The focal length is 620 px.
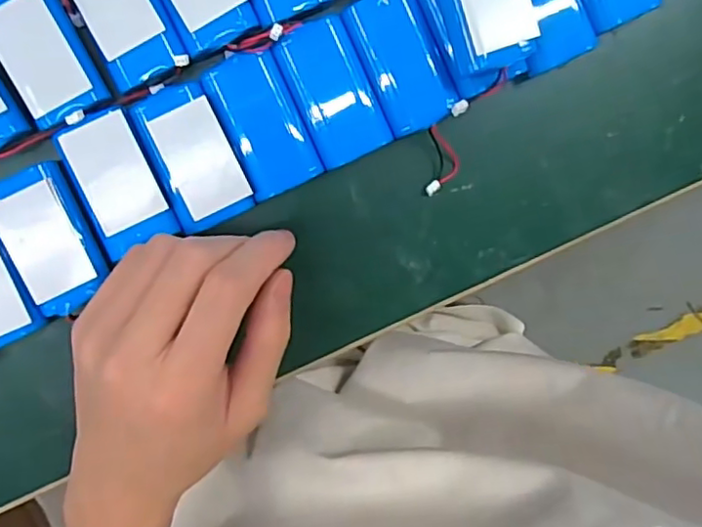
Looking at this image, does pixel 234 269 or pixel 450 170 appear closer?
pixel 234 269

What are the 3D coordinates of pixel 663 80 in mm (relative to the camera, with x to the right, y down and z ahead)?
(160, -95, 327)

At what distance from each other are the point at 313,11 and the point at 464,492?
0.24 metres

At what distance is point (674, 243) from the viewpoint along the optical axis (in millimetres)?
1145

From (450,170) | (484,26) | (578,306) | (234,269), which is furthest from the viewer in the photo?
(578,306)

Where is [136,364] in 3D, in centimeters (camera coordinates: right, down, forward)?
(-8.2, 3.8, 23.5)

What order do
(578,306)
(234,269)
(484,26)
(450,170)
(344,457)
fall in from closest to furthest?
(234,269) → (484,26) → (450,170) → (344,457) → (578,306)

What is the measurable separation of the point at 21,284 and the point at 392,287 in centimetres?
17.9

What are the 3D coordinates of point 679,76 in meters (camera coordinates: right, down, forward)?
(0.168, -0.097, 0.329)

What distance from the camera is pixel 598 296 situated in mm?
1131

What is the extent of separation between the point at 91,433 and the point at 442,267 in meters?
0.18

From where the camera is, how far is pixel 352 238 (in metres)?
0.32

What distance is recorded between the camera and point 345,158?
29.9 centimetres

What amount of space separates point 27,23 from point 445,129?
20.3 centimetres

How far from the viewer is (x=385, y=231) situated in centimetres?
31.9

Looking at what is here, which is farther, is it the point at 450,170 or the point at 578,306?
the point at 578,306

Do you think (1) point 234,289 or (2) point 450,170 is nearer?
(1) point 234,289

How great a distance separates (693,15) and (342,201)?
0.20 meters

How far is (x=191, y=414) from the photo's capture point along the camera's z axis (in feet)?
0.79

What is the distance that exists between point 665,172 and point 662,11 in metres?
0.08

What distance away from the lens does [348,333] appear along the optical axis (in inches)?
12.79

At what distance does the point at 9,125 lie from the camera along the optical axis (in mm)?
271

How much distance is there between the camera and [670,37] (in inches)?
12.70
